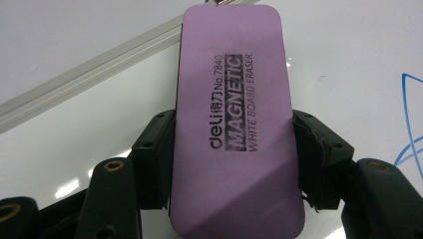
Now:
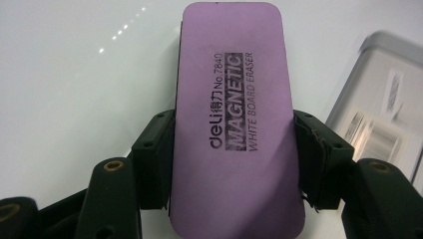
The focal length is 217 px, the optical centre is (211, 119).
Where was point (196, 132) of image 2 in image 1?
moved
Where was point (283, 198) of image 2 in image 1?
moved
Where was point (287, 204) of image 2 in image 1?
moved
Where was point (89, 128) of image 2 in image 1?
[386, 145]
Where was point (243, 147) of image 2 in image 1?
moved
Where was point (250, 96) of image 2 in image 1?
moved
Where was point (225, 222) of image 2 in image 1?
moved
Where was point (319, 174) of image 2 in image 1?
on the gripper
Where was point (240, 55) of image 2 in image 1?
moved
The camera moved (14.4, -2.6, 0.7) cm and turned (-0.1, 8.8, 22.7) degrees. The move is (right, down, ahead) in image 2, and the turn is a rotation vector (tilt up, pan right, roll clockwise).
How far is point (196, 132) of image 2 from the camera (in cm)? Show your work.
In image 1: it moved, so can't triangulate
Estimated depth ≈ 8.3 cm
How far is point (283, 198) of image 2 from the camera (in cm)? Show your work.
In image 1: it moved, so can't triangulate
Estimated depth ≈ 7.7 cm
